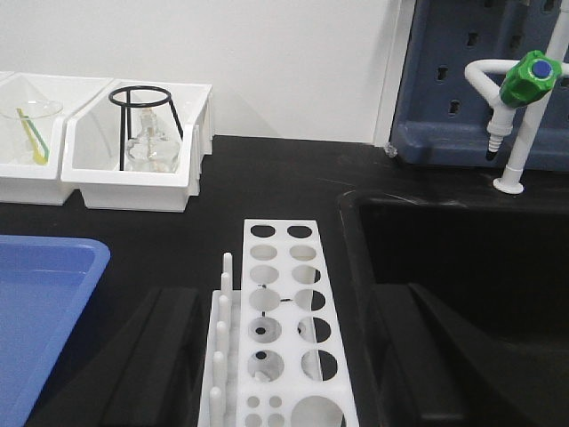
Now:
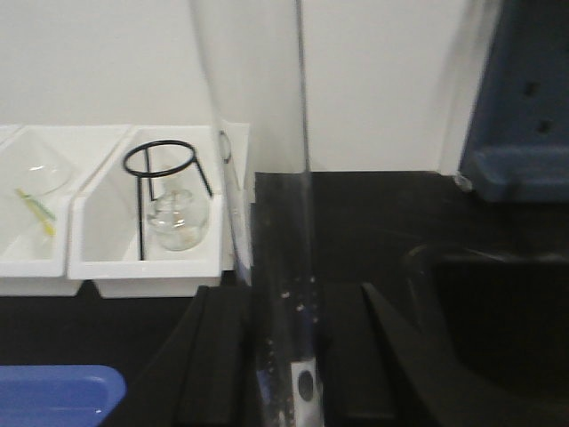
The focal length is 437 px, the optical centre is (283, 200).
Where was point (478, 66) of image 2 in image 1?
[404, 54]
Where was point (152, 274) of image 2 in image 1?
[130, 181]
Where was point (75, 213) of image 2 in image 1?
[69, 130]
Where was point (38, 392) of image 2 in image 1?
[32, 258]
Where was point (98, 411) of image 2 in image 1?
[83, 273]
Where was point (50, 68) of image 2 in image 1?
[45, 25]
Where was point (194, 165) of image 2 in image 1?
[168, 104]
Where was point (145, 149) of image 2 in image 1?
[127, 91]
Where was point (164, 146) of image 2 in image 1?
[142, 90]
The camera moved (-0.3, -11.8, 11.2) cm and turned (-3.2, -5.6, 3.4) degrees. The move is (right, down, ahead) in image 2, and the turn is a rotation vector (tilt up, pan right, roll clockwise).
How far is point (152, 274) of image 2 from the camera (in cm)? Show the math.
Match in image 1: (130, 181)
Lens distortion: small
Corrected for the turn = (130, 181) rotated by (3.2, 5.6, -3.4) degrees = (175, 165)
Shift in y = 165 - 274 = -109 px
Pixels from centre = 165 - 200 = -35 px
Depth = (focal length * move down - pixels from centre * move ahead) / shift = (437 * (-11.8) - (-35) * 11.2) / (-109) = (-5156.6 - (-392)) / (-109) = -4764.6 / (-109) = 43.7 cm
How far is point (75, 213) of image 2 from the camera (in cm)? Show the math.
Match in image 1: (69, 130)
Lens distortion: small
Corrected for the turn = (69, 130) rotated by (3.2, 5.6, -3.4) degrees = (114, 119)
Shift in y = 119 - 213 = -94 px
Pixels from centre = 119 - 200 = -81 px
Depth = (focal length * move down - pixels from centre * move ahead) / shift = (437 * (-11.8) - (-81) * 11.2) / (-94) = (-5156.6 - (-907.2)) / (-94) = -4249.4 / (-94) = 45.2 cm
